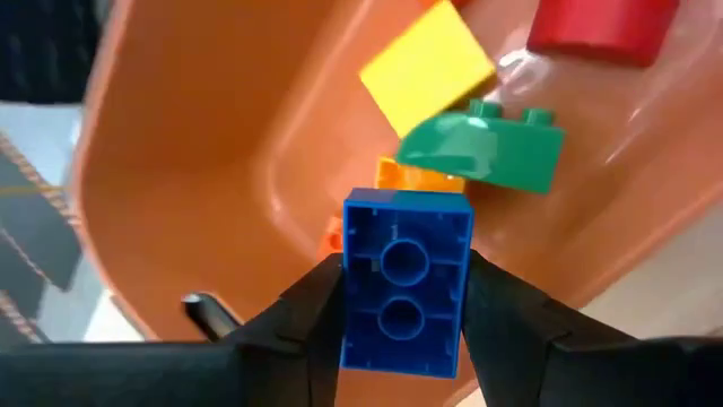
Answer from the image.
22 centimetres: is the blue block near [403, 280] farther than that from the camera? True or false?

False

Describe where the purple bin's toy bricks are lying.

The bin is orange, not purple, and the toy bricks are lying inside it.

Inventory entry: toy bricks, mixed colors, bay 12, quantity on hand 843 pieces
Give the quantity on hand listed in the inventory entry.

843 pieces

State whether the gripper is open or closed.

Closed on an object.

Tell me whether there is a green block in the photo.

Yes, there is.

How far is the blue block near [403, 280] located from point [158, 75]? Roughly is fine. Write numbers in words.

Ten centimetres

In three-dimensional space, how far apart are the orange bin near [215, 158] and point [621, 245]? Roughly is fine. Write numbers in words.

Fifteen centimetres

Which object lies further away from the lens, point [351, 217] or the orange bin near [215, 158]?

The orange bin near [215, 158]

